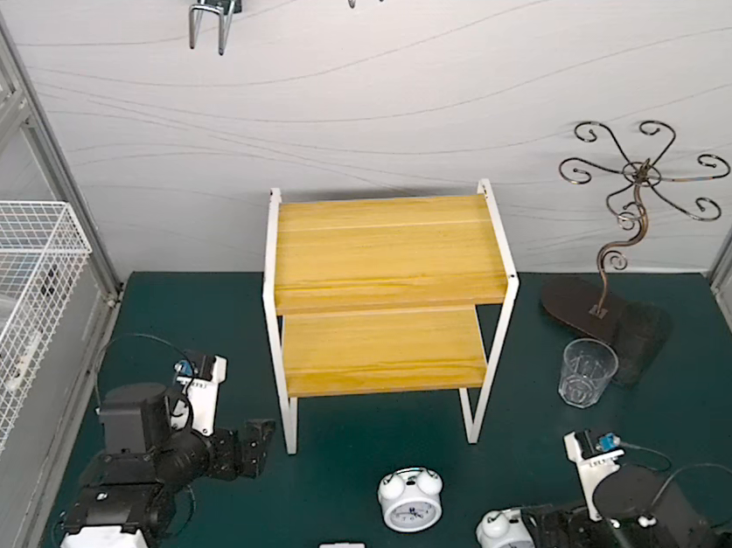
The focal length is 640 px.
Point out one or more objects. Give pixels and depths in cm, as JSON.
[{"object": "dark metal jewelry stand", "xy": [634, 336], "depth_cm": 100.1}, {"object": "clear drinking glass", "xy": [589, 364], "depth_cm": 106.6}]
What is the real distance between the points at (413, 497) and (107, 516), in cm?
41.3
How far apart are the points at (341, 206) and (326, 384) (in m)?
0.244
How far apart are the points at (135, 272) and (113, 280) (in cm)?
4.4
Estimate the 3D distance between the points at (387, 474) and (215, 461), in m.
0.241
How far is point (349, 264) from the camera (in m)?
0.792
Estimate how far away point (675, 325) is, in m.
0.980
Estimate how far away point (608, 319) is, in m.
1.155
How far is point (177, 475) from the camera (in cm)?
66.8
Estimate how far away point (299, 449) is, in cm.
100.1
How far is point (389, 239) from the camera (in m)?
0.822
